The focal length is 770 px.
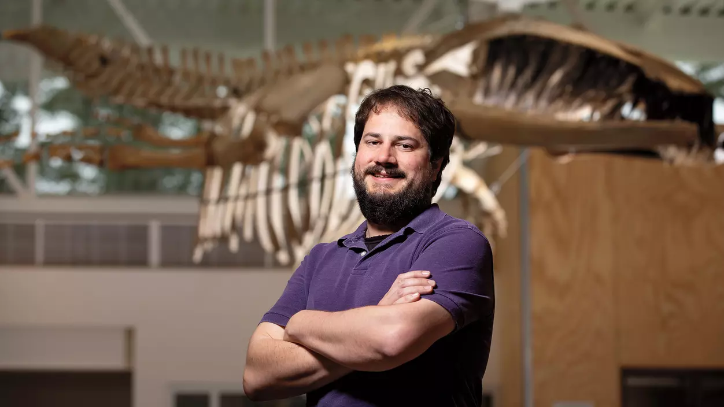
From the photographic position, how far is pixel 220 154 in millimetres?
3936

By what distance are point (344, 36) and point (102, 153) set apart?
5.61 ft

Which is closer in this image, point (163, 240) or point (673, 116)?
point (673, 116)

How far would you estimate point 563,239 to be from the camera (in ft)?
22.6

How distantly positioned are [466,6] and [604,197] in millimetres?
2296

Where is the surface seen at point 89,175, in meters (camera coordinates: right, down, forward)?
(-2.88, -0.30, 8.15)

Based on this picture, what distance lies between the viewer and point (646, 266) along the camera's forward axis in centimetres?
681

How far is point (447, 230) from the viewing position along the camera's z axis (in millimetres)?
1517

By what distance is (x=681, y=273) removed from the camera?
6.77m

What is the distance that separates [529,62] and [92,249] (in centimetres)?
548

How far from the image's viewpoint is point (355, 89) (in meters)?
4.49

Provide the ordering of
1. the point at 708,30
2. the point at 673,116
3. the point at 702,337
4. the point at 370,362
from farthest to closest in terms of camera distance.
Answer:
the point at 708,30 > the point at 702,337 > the point at 673,116 > the point at 370,362

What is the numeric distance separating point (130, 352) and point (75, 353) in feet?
1.88

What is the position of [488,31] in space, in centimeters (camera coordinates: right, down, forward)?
(68, -92, 410)

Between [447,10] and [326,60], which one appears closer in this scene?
[326,60]

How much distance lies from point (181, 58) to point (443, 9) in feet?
14.0

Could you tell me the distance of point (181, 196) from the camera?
320 inches

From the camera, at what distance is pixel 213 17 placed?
26.9ft

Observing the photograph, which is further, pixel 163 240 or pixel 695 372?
pixel 163 240

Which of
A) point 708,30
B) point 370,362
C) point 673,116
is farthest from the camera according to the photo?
point 708,30

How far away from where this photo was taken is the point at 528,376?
15.4 ft

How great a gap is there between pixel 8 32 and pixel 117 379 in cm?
533

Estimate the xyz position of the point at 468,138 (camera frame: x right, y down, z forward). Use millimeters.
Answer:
(546, -333, 3938)
